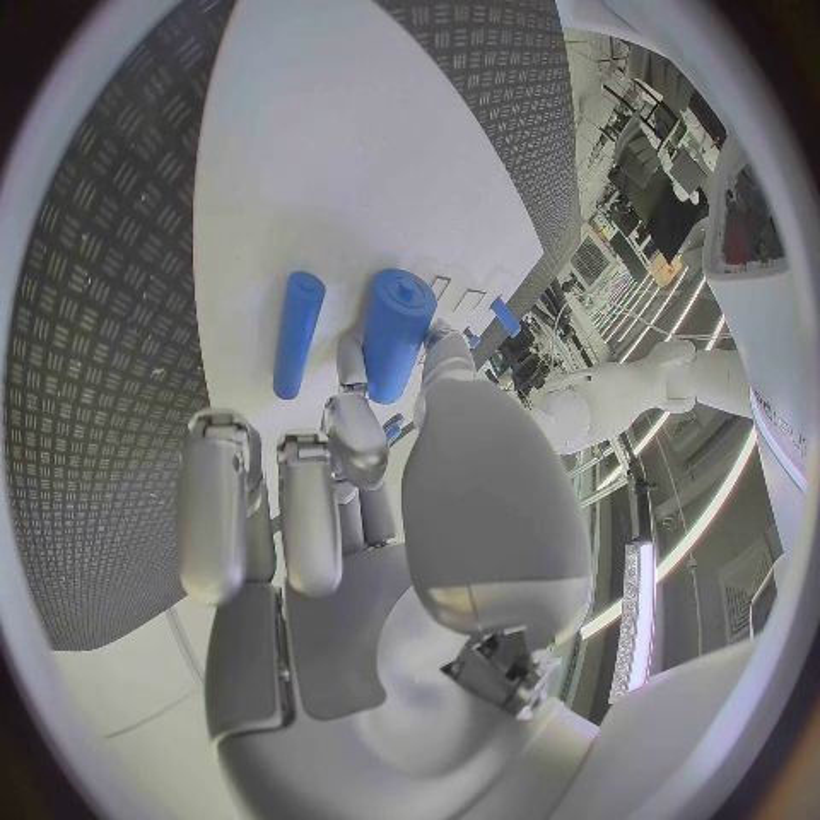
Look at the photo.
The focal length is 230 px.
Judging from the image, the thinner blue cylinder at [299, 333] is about 4.8 centimeters long.
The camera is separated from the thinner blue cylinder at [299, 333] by 7.8 centimeters.
